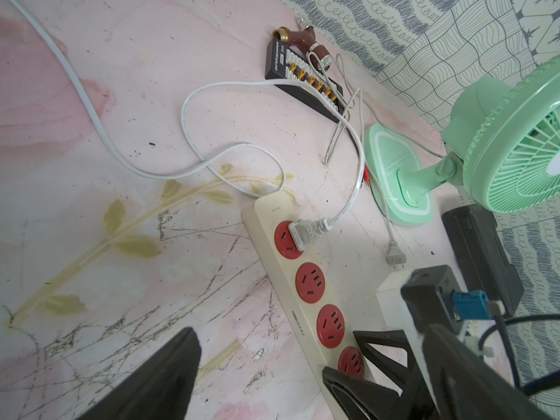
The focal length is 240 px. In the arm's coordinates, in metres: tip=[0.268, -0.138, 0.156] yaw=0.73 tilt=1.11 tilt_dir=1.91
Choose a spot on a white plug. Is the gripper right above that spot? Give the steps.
White plug: pixel (304, 234)
Spot straight below the gripper: (207, 343)
Offset right in the picture ≈ 0.061 m
Offset up in the picture ≈ 0.089 m
Picture right, in the arm's axes = (cos(yaw), sin(yaw)) = (cos(0.73), sin(0.73)) = (0.745, 0.667)
Picture up, in the arm's axes = (-sin(yaw), cos(yaw)) = (-0.667, 0.745)
Move = offset right × picture right + offset up × picture up = 0.061 × (0.745, 0.667) + 0.089 × (-0.667, 0.745) = (-0.014, 0.107) m
Target = tip + move = (0.268, -0.138) + (-0.014, 0.107) = (0.254, -0.031) m
Length of the move = √((-0.014)² + 0.107²) = 0.108 m
Lined up (within 0.02 m)? 0.108 ≥ 0.02, so no
